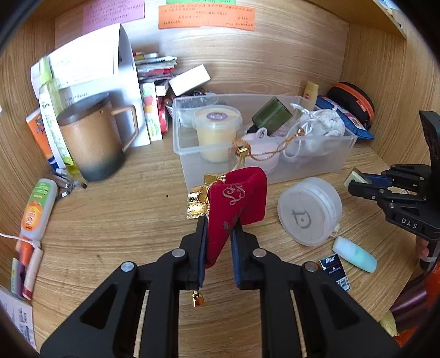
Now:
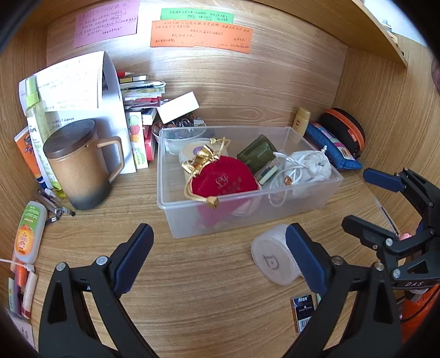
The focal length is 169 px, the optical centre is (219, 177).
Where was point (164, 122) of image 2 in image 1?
[176, 94]
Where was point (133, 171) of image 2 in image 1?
[147, 143]
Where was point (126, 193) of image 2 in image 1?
[140, 162]
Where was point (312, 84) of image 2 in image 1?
[317, 59]
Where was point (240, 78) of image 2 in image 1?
[247, 53]
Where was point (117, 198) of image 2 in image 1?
[130, 167]
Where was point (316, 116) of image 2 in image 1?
[324, 91]
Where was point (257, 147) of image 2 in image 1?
[270, 108]
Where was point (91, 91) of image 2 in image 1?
[107, 60]
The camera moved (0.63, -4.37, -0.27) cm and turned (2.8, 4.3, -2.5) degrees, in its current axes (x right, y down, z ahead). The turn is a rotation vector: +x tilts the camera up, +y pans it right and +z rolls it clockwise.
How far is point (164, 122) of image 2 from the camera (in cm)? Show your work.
Same point in image 1: (176, 94)
Lens distortion: too large to triangulate
Depth by eye: about 27.9 cm
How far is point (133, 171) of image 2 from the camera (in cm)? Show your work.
Same point in image 1: (147, 143)
Lens distortion: too large to triangulate
Depth by eye: about 27.7 cm
